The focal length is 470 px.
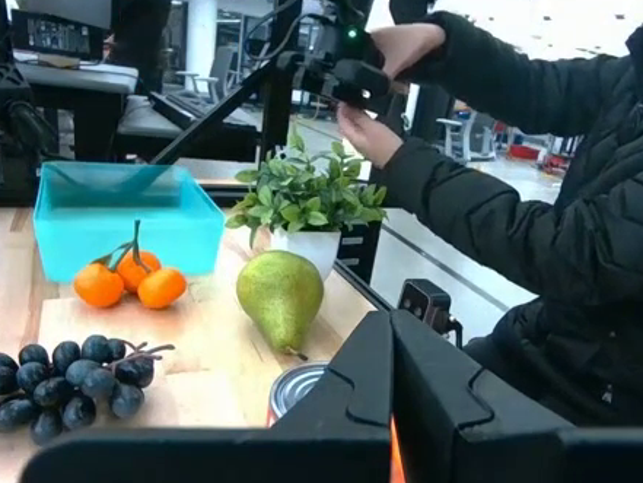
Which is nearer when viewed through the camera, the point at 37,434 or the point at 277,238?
the point at 37,434

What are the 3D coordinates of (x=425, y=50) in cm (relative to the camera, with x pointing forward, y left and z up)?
(50.9, -11.3, 20.8)

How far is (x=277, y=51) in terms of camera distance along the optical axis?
72.1cm

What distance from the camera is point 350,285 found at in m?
0.560

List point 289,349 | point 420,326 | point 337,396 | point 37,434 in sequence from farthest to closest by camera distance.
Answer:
point 289,349, point 37,434, point 420,326, point 337,396

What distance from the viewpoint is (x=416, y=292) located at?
0.449 metres

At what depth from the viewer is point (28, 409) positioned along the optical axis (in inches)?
11.32

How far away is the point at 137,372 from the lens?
317 mm

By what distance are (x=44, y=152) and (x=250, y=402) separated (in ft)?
1.701

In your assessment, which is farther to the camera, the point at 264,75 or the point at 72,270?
the point at 264,75

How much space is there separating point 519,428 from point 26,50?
4.294 feet

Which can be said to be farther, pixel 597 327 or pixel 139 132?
pixel 139 132

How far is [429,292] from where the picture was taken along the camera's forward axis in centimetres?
43.9

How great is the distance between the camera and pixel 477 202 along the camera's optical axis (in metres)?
0.468

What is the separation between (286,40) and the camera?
0.709 metres

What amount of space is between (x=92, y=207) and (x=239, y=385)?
43.7cm

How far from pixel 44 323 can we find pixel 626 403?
1.886ft

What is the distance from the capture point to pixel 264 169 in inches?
19.62

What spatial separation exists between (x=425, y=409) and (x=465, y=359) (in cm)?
1.2

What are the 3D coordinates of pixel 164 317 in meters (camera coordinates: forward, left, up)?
(0.443, 0.145, -0.070)

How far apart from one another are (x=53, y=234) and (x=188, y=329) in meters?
0.161

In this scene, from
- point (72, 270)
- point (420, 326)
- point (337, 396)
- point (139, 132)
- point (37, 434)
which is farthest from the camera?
point (139, 132)

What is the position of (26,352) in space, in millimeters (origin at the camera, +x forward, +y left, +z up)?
(309, 188, -71)
